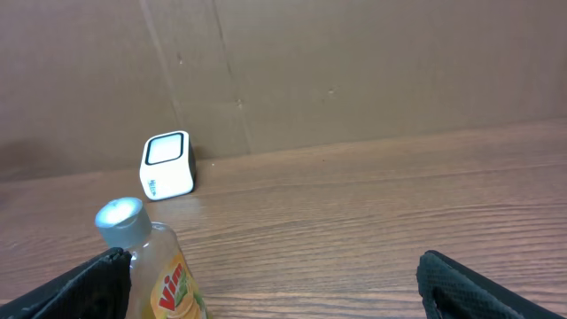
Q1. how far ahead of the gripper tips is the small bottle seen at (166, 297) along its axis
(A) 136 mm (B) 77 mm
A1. B

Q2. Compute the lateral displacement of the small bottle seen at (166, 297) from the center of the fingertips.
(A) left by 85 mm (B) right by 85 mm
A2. A

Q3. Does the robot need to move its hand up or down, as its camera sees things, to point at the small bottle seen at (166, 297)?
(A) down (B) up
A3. A

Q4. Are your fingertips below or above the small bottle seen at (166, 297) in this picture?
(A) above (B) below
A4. A

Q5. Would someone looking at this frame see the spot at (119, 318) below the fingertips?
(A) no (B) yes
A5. B

